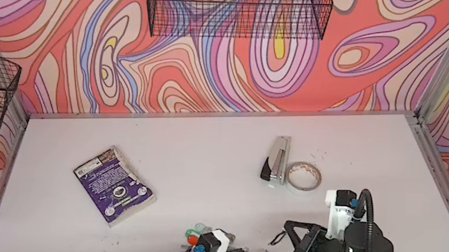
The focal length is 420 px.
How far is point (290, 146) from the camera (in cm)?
116.2
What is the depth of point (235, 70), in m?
1.18
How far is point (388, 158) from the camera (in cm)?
115.4
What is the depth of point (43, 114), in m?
1.27
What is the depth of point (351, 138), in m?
1.19
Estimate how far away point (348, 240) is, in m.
0.64
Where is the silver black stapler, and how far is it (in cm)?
(274, 170), 108.3 cm
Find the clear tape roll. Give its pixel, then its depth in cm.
(304, 178), 109.2 cm
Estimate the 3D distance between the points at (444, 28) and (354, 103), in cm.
30.4
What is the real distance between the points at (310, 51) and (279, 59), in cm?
8.6
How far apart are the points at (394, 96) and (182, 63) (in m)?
0.65
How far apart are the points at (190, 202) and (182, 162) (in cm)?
12.7
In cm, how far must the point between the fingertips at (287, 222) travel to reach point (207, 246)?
21.7
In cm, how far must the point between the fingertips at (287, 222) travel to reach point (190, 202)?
29.3
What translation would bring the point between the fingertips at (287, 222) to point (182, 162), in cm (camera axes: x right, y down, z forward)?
-22.6, -11.4, 28.8
